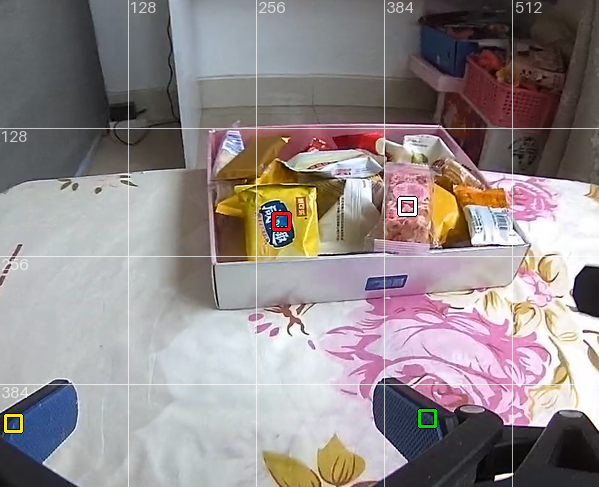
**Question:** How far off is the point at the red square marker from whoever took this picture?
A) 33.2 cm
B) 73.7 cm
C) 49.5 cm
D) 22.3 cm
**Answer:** A

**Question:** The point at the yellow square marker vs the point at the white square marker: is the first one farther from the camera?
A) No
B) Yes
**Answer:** A

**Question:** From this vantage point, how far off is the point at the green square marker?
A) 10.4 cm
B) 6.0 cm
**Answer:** A

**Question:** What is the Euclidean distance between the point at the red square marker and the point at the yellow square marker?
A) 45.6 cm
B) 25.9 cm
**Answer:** B

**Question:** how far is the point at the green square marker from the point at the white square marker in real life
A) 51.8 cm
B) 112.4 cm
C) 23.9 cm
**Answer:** C

